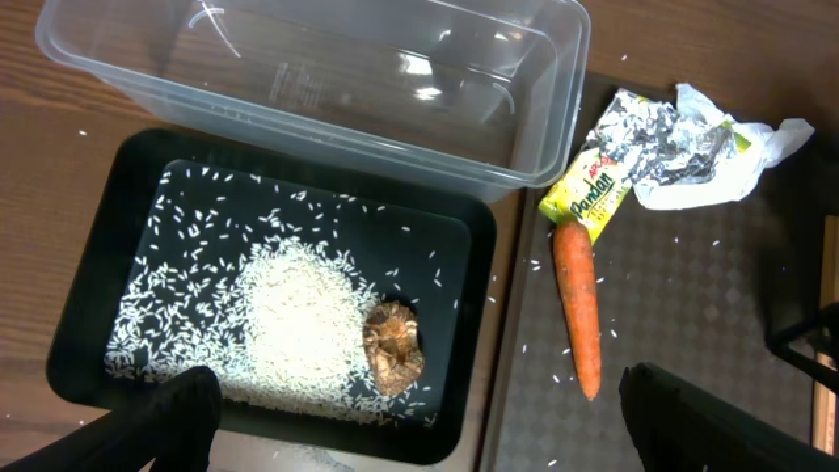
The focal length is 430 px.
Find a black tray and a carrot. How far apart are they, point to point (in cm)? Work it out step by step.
Black tray: pixel (450, 220), depth ≈ 34.3 cm
Carrot: pixel (572, 241), depth ≈ 32.1 cm
Offset across the image ≈ 9.2 cm
Depth offset = 34.3 - 32.1 = 2.2 cm
Distance = √(offset across the image² + depth offset²) = √(9.2² + 2.2²) = 9.5 cm
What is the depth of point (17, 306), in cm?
30.7
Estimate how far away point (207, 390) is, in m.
0.091
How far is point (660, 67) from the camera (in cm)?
38.6
